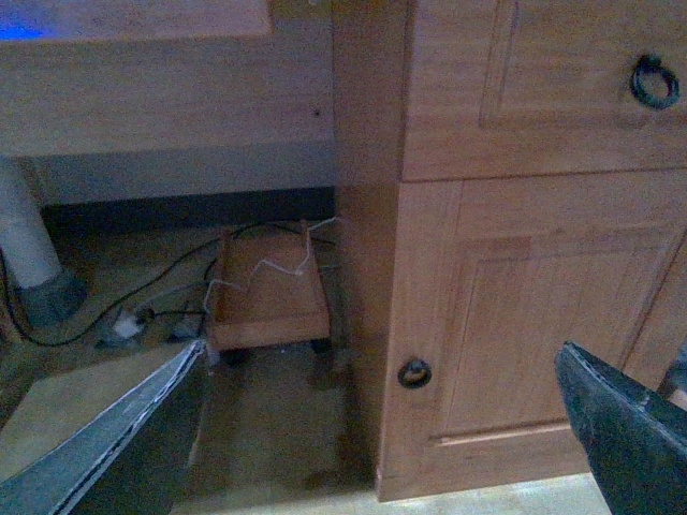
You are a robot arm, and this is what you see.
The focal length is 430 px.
How far is the surface at (461, 64) from me, looking through this camera? Use a full sentence.

In camera coordinates, the surface at (461, 64) has a depth of 32.9 cm.

How far is the surface at (155, 377) from me, looking through this camera? Use a full sentence.

In camera coordinates, the surface at (155, 377) has a depth of 8.5 cm.

How far is the surface at (663, 473) from me, looking through this camera? Use a full sentence.

In camera coordinates, the surface at (663, 473) has a depth of 7.2 cm.

How far is the surface at (24, 402) from me, looking through this camera? Use a full sentence.

In camera coordinates, the surface at (24, 402) has a depth of 92.4 cm.

How far is the surface at (247, 414) from me, looking through this camera? Use a full sentence.

In camera coordinates, the surface at (247, 414) has a depth of 86.1 cm.

How far is the surface at (667, 296) from me, looking through this camera? Use a full sentence.

In camera coordinates, the surface at (667, 296) has a depth of 50.0 cm.

I'd like the distance from the camera to the surface at (652, 445). Use a full sentence.

The surface at (652, 445) appears at a camera distance of 7.4 cm.

Calculate the distance from the surface at (652, 445) to the surface at (155, 377). Use a full sentence.

The vector from the surface at (652, 445) to the surface at (155, 377) has a length of 9.2 cm.

